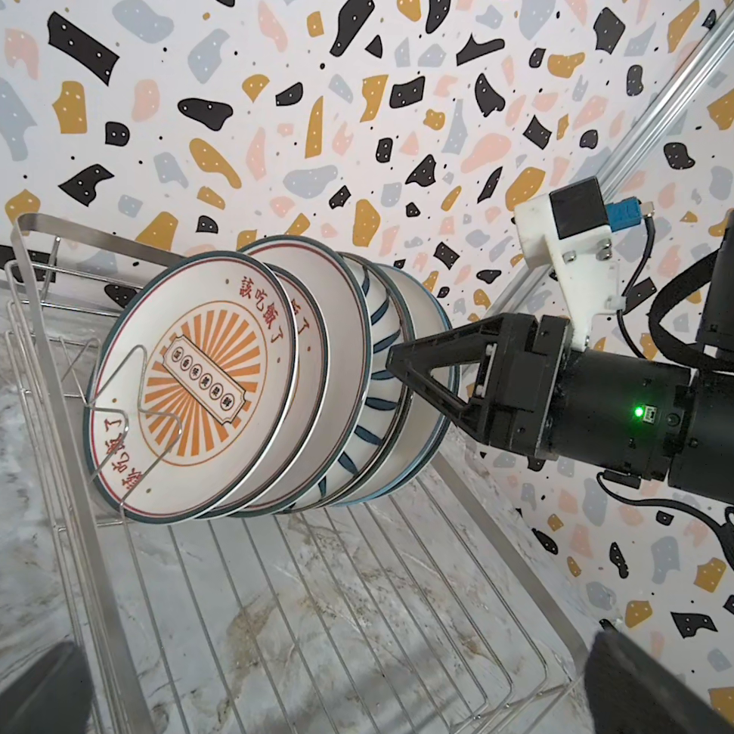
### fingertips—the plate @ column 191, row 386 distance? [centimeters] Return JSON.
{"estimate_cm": 27.9}

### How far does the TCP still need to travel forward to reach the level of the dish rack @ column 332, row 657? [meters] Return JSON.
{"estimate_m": 0.183}

